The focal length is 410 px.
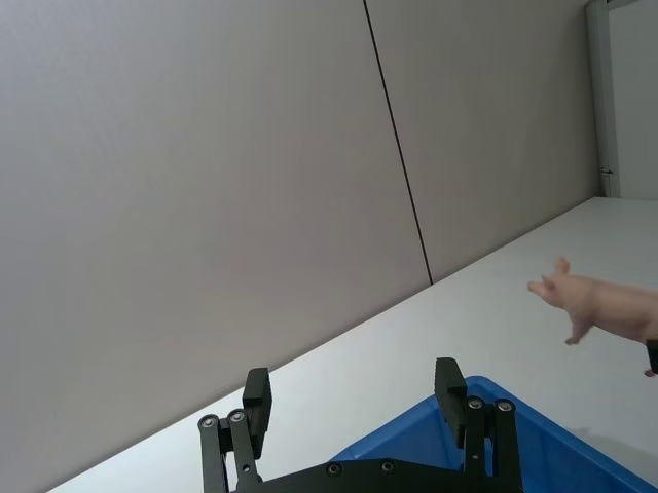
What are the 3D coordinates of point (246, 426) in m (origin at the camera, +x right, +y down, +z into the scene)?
(-0.031, 0.069, 0.149)

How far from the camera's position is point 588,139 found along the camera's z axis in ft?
2.496

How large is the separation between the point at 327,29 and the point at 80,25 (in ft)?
0.922

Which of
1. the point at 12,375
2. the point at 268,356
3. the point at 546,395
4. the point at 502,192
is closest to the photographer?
the point at 546,395

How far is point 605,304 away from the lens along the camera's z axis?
24.3 centimetres

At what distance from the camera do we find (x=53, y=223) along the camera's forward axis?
425mm

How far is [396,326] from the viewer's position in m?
0.572

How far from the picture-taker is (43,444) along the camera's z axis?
1.434 ft

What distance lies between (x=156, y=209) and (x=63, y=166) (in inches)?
3.96

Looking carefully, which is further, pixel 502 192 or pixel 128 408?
pixel 502 192

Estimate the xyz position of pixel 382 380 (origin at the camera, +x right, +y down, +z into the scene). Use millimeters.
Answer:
(61, 164, 474)

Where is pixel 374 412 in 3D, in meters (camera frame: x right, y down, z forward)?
(0.047, 0.183, 0.430)

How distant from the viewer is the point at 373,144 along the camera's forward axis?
57.6cm

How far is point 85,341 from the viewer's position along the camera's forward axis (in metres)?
0.443

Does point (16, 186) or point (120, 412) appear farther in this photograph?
point (120, 412)

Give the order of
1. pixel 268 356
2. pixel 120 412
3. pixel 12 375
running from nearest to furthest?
pixel 12 375
pixel 120 412
pixel 268 356

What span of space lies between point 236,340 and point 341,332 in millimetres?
156

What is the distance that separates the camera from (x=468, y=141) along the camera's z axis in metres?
0.644

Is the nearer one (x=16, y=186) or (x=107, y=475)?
(x=16, y=186)

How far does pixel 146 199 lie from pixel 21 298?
0.526 ft

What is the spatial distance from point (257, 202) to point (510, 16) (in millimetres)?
500

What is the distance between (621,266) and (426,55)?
0.403 m

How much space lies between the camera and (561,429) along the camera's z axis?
267 millimetres
